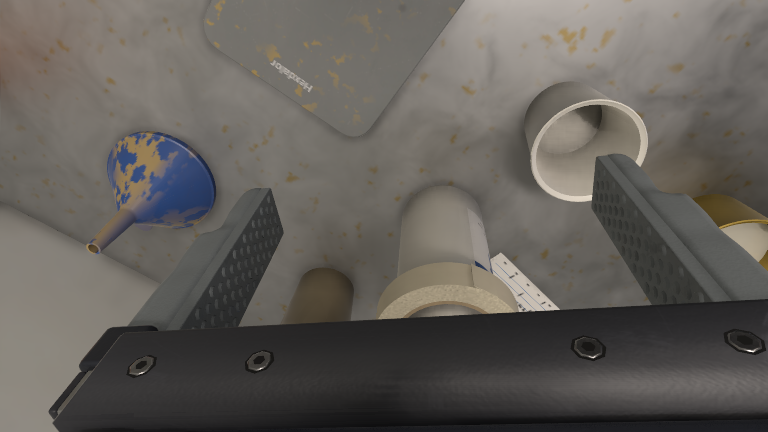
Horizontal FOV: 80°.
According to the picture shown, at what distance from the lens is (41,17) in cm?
41.7

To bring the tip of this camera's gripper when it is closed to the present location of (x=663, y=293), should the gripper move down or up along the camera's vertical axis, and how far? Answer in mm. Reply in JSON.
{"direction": "down", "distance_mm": 25}

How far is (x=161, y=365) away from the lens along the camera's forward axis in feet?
0.251

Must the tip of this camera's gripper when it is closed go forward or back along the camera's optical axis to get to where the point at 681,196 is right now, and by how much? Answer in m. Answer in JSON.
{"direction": "back", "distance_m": 0.042}

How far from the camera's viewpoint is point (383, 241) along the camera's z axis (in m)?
0.518

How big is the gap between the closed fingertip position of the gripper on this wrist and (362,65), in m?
0.269

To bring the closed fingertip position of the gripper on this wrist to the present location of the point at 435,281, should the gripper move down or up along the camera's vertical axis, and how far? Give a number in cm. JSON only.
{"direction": "down", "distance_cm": 5.2}

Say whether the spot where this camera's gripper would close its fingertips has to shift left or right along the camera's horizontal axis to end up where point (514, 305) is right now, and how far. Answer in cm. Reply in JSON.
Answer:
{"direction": "right", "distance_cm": 7.9}

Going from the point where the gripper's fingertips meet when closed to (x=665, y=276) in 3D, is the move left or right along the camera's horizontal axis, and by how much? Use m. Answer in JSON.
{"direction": "right", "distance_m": 0.050}

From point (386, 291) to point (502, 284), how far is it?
0.087m

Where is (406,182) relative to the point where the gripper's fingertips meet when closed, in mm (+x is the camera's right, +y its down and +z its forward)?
(8, -28, 314)

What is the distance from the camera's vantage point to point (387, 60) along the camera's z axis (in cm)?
39.5

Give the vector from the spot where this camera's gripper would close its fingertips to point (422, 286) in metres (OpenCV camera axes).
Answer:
(0.011, 0.056, 0.158)

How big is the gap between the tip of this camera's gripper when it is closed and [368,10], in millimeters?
268

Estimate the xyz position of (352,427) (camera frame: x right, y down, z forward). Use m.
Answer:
(-0.004, 0.029, 0.063)

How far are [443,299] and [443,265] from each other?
0.025 meters

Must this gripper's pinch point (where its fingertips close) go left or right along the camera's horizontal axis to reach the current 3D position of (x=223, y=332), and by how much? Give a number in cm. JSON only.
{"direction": "left", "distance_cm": 4.4}

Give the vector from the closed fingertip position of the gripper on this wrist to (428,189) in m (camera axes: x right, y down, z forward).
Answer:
(0.030, -0.020, 0.305)

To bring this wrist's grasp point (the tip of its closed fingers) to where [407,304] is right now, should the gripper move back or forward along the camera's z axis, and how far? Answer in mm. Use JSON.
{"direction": "forward", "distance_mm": 166}
